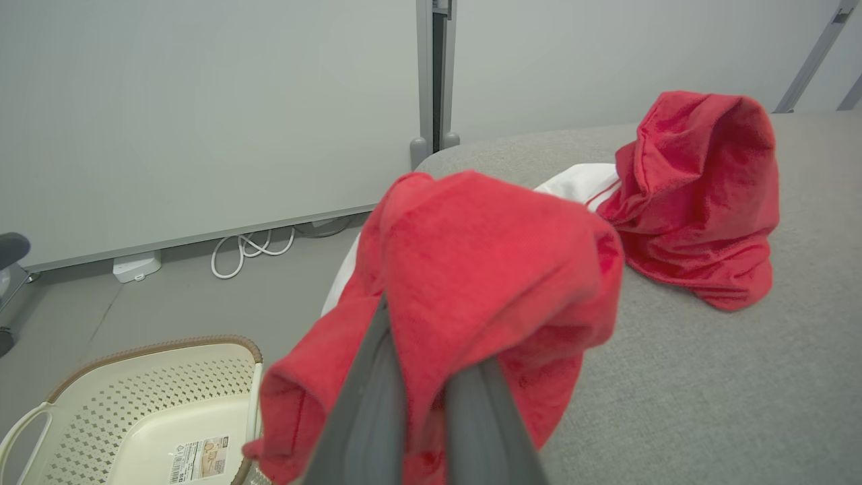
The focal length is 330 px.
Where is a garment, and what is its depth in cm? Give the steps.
Pixel: (689, 209)
Edges: (616, 189), (779, 208)
Size in the image = sqrt((779 - 616)^2 + (208 - 189)^2) = 164 px
True size: about 11.9 cm
Depth = focal length * true size / size in the image = 330 * 11.9 / 164 = 23.9 cm
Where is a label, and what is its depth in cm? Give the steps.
Pixel: (199, 455)
Edges: (171, 465), (227, 454)
Size in the image = sqrt((227 - 171)^2 + (465 - 454)^2) = 57 px
True size: about 8.3 cm
Depth = focal length * true size / size in the image = 330 * 8.3 / 57 = 48.1 cm
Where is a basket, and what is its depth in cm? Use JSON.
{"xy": [153, 415], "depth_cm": 51.4}
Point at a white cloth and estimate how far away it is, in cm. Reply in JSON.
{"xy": [579, 184], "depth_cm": 30.0}
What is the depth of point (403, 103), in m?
0.688
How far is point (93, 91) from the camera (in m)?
0.527
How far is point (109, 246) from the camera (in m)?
0.714
